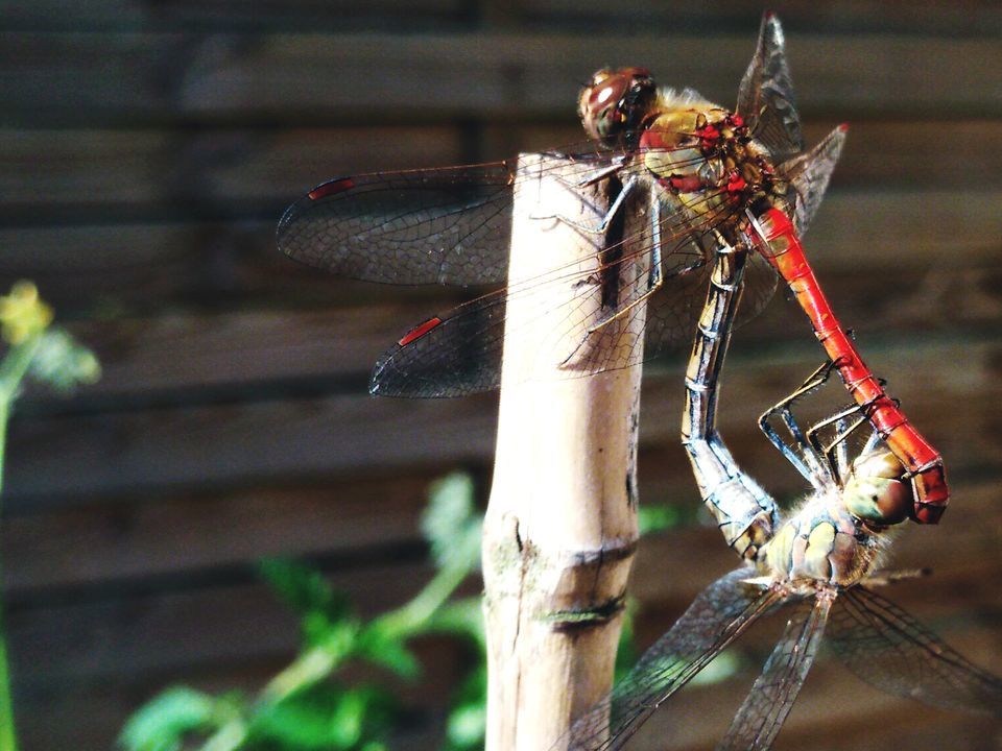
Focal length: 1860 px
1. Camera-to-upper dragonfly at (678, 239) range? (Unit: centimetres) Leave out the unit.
13.9
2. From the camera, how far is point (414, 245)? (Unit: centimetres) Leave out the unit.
14.9
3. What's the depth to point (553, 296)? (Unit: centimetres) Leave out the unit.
13.3
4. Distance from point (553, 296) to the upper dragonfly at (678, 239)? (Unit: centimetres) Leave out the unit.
1.2
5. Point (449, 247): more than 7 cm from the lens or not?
yes
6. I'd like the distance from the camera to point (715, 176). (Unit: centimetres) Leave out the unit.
13.6
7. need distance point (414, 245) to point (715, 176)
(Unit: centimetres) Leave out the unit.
2.7
